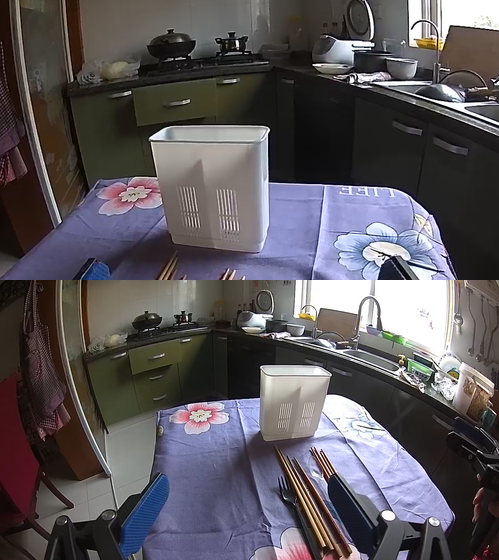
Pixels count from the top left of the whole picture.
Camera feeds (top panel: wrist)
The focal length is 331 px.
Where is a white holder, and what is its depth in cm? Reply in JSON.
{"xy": [213, 186], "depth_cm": 39.8}
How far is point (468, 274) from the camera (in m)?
0.711
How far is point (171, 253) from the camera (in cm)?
43.8
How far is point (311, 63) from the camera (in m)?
1.939
